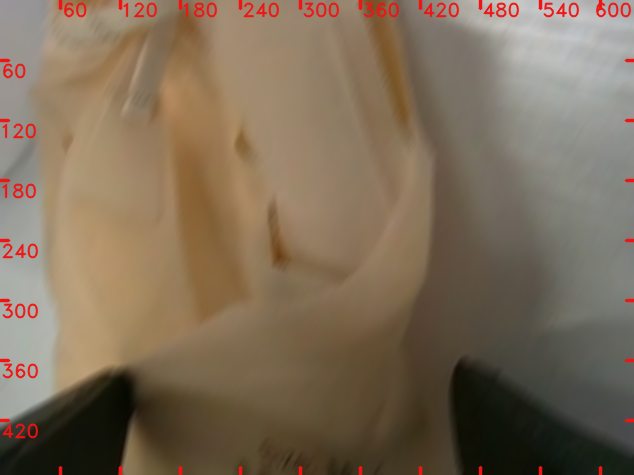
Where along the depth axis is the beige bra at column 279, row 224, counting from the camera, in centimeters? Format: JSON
{"value_cm": 11.6}
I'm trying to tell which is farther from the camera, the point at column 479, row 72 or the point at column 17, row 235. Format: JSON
{"value": "point at column 17, row 235"}
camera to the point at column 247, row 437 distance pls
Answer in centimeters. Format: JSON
{"value_cm": 12.1}
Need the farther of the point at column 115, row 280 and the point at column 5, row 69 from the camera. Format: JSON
{"value": "point at column 5, row 69"}
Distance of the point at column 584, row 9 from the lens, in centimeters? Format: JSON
{"value_cm": 12.2}
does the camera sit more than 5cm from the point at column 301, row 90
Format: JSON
{"value": true}
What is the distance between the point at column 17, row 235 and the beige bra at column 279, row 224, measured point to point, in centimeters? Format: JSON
{"value_cm": 18.0}
